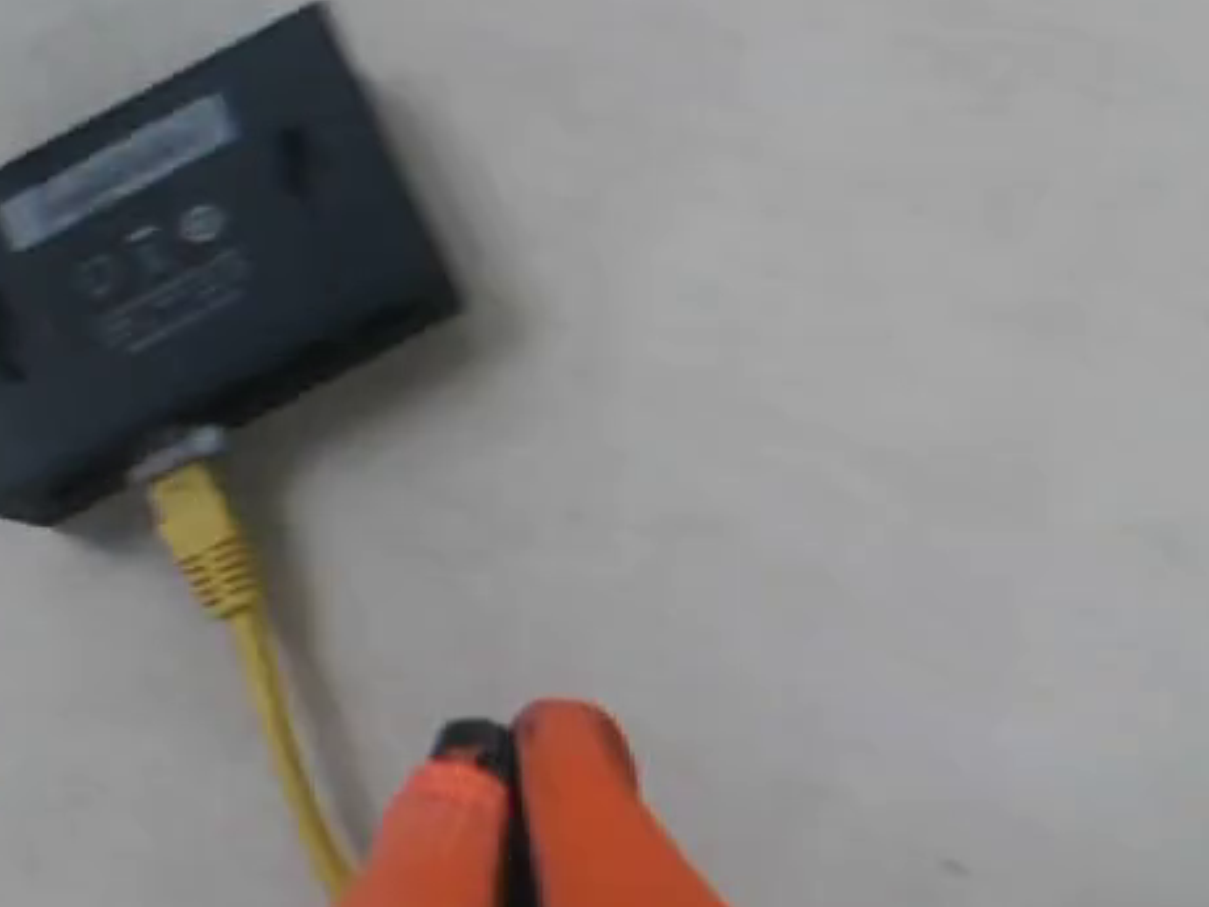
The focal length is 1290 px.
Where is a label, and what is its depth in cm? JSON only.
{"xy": [156, 150], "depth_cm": 21.0}
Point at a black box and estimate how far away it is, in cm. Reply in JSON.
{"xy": [213, 247], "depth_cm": 20.7}
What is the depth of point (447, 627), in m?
0.225
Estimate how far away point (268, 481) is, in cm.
22.8
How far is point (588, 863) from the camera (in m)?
0.088
